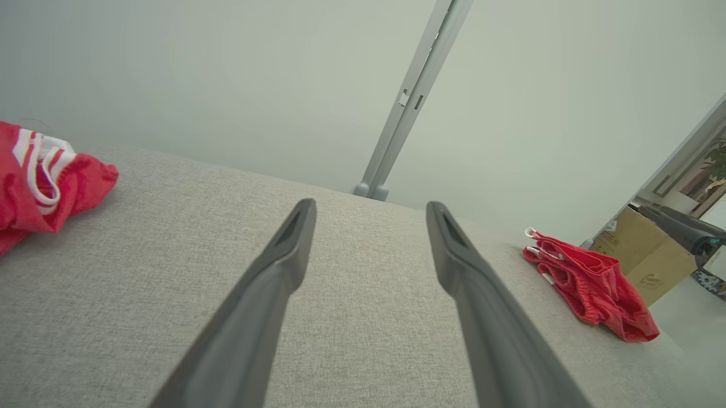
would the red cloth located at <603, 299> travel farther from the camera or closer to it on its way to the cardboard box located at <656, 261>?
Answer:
farther
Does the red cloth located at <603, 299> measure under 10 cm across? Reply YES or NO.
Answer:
YES
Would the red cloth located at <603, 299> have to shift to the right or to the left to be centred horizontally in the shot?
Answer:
left
